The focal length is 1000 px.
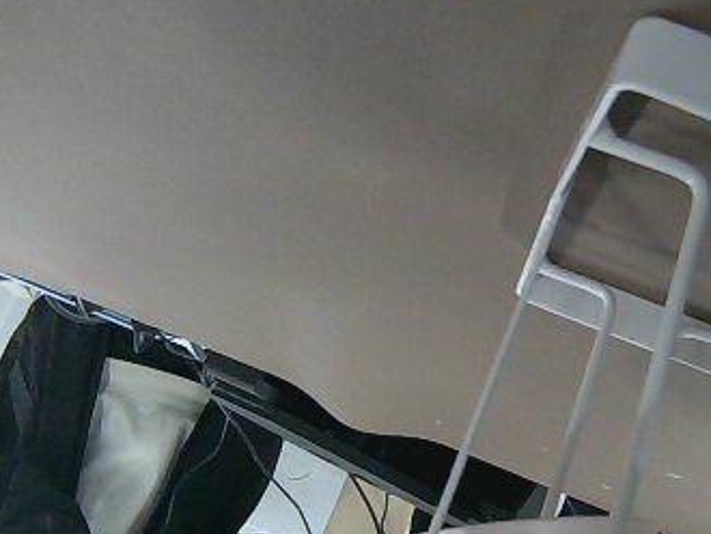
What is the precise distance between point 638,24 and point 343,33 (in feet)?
0.234

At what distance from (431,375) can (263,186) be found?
180 mm

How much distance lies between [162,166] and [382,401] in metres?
0.268

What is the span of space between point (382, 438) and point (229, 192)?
37.4 centimetres

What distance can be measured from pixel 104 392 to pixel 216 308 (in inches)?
42.10

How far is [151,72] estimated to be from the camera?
285 mm

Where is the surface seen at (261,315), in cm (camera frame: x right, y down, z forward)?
(-4.6, 2.4, 50.7)

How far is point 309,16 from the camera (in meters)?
0.221

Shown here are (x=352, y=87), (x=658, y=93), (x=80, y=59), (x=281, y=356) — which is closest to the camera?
(x=658, y=93)

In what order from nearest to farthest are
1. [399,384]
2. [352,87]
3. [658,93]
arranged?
[658,93] < [352,87] < [399,384]

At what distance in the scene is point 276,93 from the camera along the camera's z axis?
10.40 inches

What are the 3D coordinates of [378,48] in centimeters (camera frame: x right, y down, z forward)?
(0.5, -4.7, 22.1)

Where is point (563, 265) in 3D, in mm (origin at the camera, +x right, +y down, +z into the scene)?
(60, -1, 288)

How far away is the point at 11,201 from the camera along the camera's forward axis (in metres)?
0.488

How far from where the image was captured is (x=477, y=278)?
0.330 metres

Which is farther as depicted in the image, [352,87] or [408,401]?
[408,401]

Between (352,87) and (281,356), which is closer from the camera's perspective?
(352,87)

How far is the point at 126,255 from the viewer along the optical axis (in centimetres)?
49.9

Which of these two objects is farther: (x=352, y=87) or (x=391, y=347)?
(x=391, y=347)

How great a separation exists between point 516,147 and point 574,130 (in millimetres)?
21

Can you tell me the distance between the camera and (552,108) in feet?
0.700

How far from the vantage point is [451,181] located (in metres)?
0.268

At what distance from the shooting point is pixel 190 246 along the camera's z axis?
0.439m
